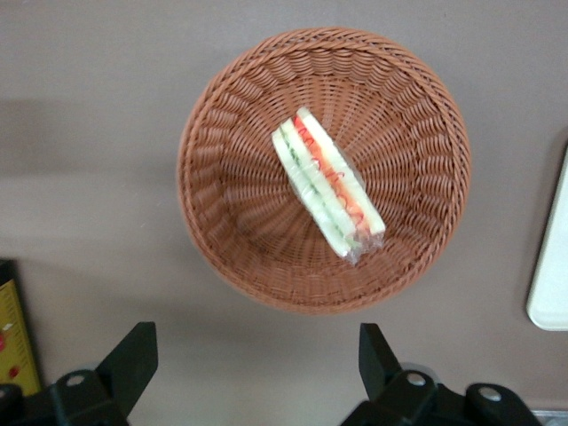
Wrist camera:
In a sideways sweep starting at the far left edge of the camera view, does the gripper line up with the sandwich after or before its current spot? Answer: after
Would an arrow drawn from the gripper pointing toward the sandwich aim to the left or right? Answer: right
